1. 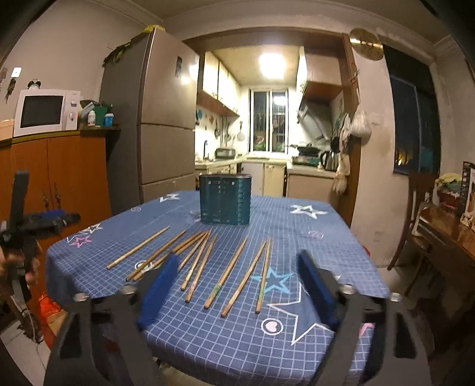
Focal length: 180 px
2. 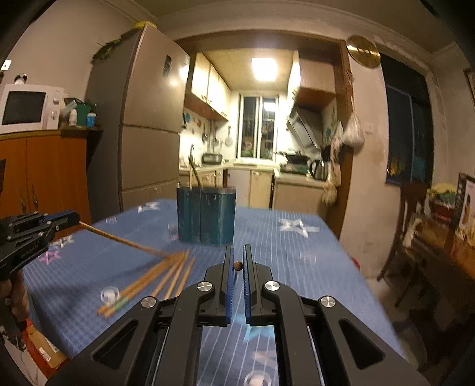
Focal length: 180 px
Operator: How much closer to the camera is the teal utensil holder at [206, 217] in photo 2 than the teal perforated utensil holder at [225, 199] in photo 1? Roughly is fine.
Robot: 70 mm.
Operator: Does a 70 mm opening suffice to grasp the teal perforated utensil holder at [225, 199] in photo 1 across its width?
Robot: No.
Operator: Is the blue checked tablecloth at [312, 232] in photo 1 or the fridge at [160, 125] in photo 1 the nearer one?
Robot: The blue checked tablecloth.
